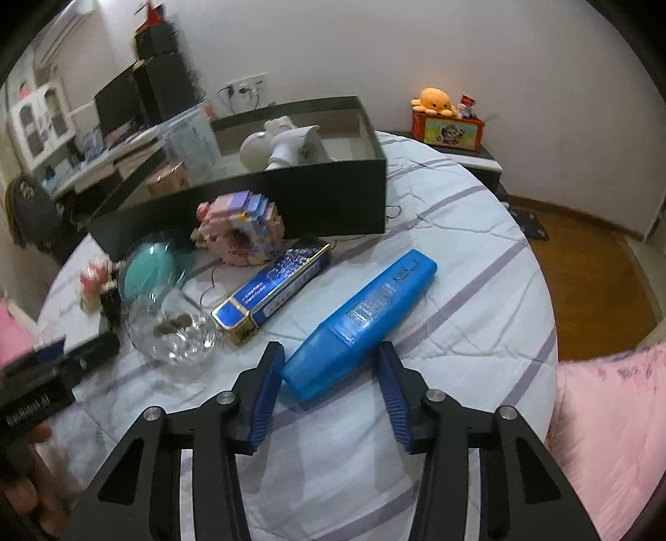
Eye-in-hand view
> Judging by the image, how wide do you think the blue case is (cm)? Number only.
2.5
